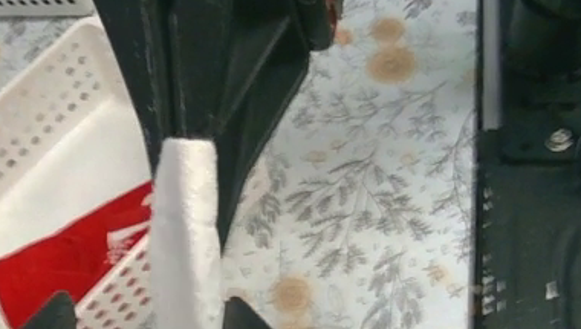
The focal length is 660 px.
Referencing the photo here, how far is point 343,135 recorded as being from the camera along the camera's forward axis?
1.780ft

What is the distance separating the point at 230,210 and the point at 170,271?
0.028 m

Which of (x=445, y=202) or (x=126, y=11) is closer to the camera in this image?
(x=126, y=11)

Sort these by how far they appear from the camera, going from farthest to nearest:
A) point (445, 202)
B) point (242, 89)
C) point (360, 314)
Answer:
1. point (445, 202)
2. point (360, 314)
3. point (242, 89)

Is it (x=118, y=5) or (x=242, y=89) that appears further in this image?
(x=242, y=89)

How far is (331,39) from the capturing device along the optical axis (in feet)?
0.736

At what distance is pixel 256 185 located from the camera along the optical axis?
1.621 feet

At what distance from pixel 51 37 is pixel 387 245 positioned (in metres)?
0.412

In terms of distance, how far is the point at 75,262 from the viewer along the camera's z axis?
488 mm

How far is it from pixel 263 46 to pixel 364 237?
0.986ft

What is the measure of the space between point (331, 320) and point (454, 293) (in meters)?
0.082

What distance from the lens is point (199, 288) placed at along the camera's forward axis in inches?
7.15

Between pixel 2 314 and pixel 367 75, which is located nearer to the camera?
pixel 2 314

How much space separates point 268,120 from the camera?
219 mm

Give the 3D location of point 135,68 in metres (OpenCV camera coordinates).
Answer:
(-0.044, -0.027, 0.183)

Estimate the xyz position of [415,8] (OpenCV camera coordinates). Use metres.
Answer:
(0.103, -0.134, 0.613)

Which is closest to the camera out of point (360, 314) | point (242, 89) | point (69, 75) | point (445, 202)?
point (242, 89)

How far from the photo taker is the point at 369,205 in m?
0.501

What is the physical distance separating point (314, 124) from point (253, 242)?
4.58 inches

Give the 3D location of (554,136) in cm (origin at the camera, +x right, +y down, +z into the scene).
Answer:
(17.8, -1.7, 50.0)

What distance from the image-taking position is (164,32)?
181 millimetres

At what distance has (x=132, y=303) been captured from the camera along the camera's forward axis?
43.3 centimetres

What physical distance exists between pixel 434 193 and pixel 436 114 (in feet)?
0.242
